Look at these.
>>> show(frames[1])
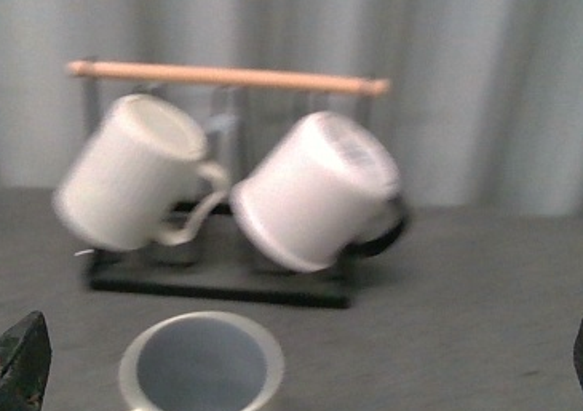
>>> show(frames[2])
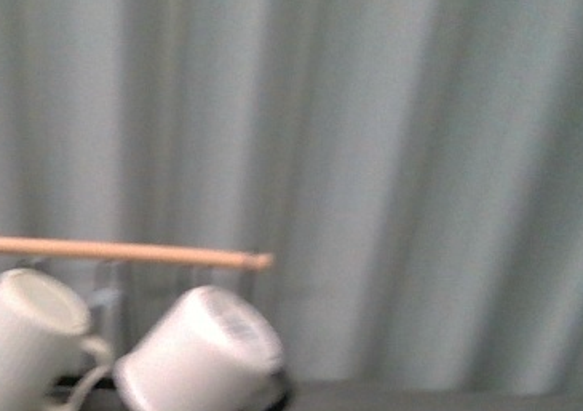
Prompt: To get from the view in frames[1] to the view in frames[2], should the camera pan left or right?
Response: right

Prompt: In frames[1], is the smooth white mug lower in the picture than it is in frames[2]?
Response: no

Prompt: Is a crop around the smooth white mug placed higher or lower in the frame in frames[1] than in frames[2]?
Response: higher

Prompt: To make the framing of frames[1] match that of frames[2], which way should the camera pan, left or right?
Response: right

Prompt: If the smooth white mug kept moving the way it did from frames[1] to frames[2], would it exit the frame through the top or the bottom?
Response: the bottom

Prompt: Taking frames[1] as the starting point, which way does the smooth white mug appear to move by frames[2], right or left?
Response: left

